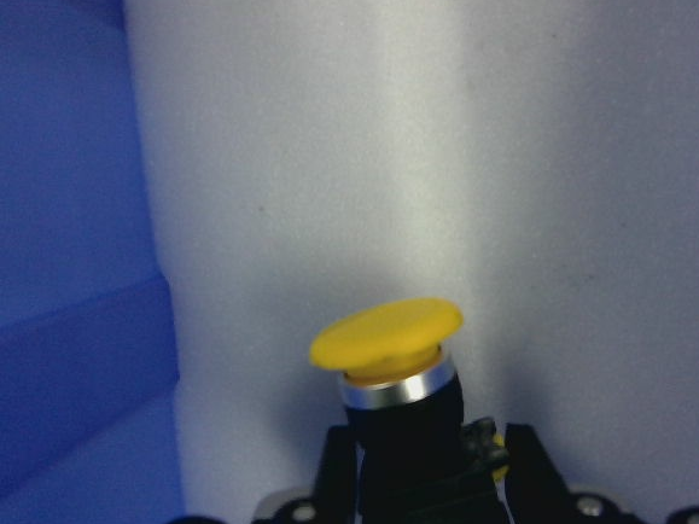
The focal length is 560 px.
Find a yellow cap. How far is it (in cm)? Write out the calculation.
Location: (388, 342)
Edges: (312, 363), (461, 322)
Size in the image = sqrt((461 - 312)**2 + (363 - 322)**2) = 155 px
True size ~ 3.9 cm
Distance = focal length * true size / size in the image = 560 * 3.9 / 155 = 14.1 cm
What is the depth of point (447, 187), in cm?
16.1
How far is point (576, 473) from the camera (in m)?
0.166
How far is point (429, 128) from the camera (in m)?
0.160
